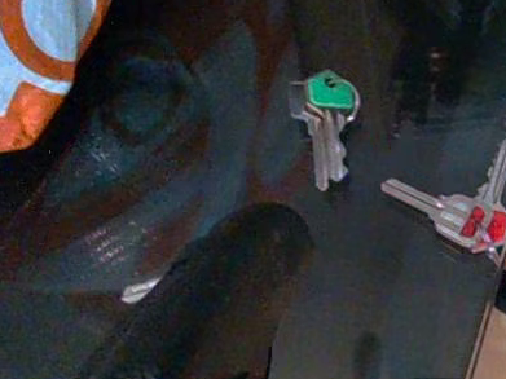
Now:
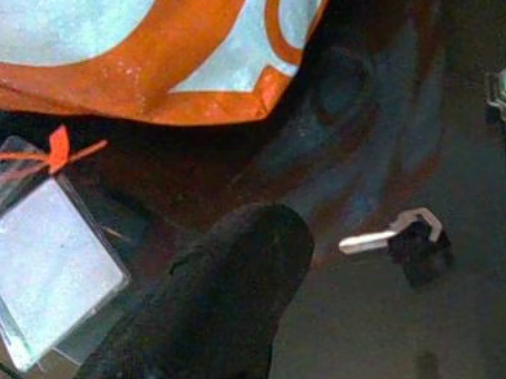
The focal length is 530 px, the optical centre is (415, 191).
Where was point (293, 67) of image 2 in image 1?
[63, 84]
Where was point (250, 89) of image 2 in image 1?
[2, 113]
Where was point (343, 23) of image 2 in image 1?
[131, 29]
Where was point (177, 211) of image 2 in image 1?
out of view
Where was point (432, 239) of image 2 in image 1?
hidden
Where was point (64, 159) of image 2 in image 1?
out of view
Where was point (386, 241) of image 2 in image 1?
hidden
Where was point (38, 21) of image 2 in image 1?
out of view
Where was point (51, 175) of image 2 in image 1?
out of view
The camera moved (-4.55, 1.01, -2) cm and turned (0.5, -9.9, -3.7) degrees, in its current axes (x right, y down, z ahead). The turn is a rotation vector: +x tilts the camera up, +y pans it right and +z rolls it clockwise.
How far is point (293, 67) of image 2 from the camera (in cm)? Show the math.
Match in image 1: (63, 84)
Lens distortion: small
With the camera's turn undone = (63, 84) rotated by (-0.5, 9.9, 3.7) degrees = (189, 80)
Disparity in x = 189 - 293 = -104 px
Pixels from centre = 189 - 415 = -226 px
Depth = (focal length * move right - pixels from centre * move ahead) / disparity = (530 * (-4.55) - (-226) * (-2)) / (-104) = (-2411.5 - 452) / (-104) = -2863.5 / (-104) = 27.5 cm
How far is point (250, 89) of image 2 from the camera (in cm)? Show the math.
Match in image 1: (2, 113)
Lens distortion: small
With the camera's turn undone = (2, 113) rotated by (-0.5, 9.9, 3.7) degrees = (138, 105)
Disparity in x = 138 - 250 = -112 px
Pixels from centre = 138 - 415 = -277 px
Depth = (focal length * move right - pixels from centre * move ahead) / disparity = (530 * (-4.55) - (-277) * (-2)) / (-112) = (-2411.5 - 554) / (-112) = -2965.5 / (-112) = 26.5 cm
